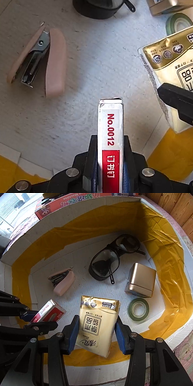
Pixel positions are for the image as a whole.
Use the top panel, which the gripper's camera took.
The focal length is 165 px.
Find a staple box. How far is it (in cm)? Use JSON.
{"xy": [110, 148], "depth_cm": 8.8}
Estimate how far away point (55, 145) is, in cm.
15.7
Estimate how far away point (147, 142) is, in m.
0.194
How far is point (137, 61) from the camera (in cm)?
17.6
